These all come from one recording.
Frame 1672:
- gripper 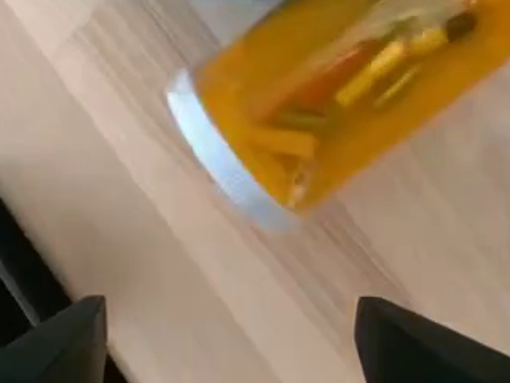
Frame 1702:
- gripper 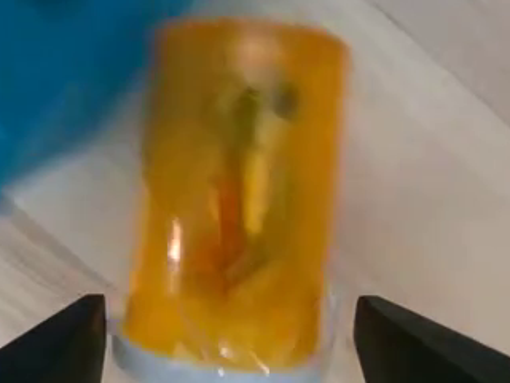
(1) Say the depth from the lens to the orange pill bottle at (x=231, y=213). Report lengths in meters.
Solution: The orange pill bottle at (x=231, y=213) sits about 0.092 m away.
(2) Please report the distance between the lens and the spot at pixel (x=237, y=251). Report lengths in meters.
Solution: Maybe 0.092 m.
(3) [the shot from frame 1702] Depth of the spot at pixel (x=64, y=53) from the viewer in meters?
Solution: Depth: 0.123 m.
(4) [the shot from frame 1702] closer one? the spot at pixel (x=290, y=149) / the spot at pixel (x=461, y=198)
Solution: I'd say the spot at pixel (x=290, y=149).
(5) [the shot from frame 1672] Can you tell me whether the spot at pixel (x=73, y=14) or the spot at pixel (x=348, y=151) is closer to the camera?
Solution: That's the spot at pixel (x=348, y=151).
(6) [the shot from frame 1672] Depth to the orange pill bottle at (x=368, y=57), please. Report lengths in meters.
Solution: I'd say 0.110 m.
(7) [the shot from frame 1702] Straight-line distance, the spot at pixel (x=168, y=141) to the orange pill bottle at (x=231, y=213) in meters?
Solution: Roughly 0.019 m.
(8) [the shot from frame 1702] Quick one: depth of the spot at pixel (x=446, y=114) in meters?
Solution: 0.129 m.
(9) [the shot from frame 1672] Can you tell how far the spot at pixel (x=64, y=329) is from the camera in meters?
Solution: Somewhere near 0.080 m.
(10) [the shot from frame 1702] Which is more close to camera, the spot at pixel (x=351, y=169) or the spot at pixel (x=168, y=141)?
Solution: The spot at pixel (x=168, y=141) is the nearer one.
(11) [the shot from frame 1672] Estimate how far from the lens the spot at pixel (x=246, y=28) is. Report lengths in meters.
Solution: Looks like 0.147 m.
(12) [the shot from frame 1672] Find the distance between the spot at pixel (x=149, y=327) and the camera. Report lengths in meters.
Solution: Around 0.167 m.
